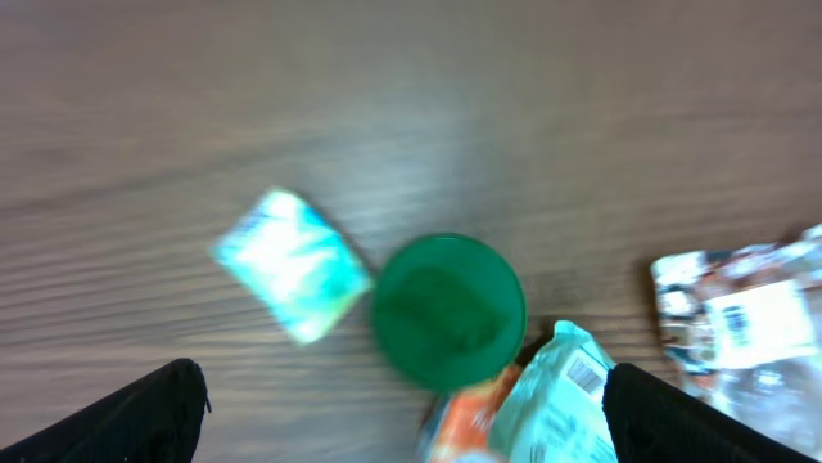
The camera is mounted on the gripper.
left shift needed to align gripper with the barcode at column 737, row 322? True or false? False.
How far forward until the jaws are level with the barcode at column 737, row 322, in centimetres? 10.9
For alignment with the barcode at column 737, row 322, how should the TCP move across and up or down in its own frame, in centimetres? 17.5 to the right / 6.5 down
